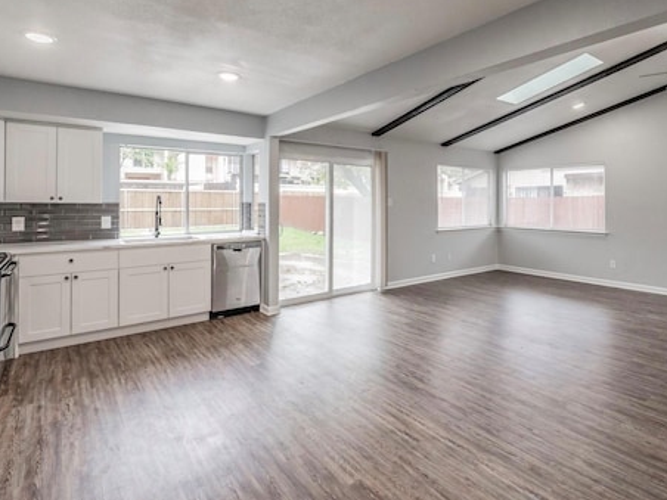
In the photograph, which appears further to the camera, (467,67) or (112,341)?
(112,341)

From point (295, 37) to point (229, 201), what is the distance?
337cm

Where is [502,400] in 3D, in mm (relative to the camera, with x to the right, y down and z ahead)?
(1213, 1065, 2894)

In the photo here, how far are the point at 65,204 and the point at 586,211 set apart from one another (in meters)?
7.58

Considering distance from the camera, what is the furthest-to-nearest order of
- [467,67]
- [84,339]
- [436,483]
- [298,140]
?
[298,140]
[84,339]
[467,67]
[436,483]

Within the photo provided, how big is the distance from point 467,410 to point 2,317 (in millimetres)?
3888

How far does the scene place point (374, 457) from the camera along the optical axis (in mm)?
2313

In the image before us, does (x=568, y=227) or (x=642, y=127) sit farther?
(x=568, y=227)

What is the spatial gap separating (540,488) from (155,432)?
2.18 m

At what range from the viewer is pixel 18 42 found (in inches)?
118

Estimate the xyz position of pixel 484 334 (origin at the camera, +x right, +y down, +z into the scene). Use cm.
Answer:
(164, 89, 433)

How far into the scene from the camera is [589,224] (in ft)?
22.2

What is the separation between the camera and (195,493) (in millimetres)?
2110

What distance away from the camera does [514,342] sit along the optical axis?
405 cm

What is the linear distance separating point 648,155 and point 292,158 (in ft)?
17.8

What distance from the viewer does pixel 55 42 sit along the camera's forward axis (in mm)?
2950

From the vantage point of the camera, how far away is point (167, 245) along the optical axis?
15.1ft

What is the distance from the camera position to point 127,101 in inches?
168

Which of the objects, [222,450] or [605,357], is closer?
[222,450]

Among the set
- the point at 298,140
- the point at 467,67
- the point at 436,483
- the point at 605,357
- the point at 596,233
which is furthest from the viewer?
the point at 596,233

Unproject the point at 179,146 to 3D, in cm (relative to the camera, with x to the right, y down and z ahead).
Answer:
(-191, -131, 528)

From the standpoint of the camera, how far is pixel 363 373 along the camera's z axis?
11.2 feet

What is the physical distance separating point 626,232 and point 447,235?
2858 mm
